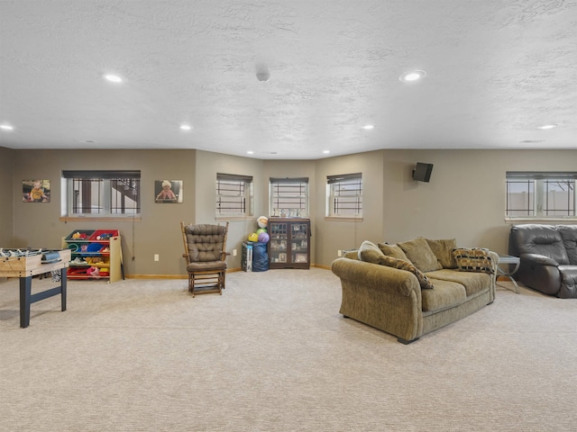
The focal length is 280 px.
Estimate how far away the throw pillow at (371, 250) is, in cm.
324.2
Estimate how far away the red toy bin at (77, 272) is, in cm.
503.9
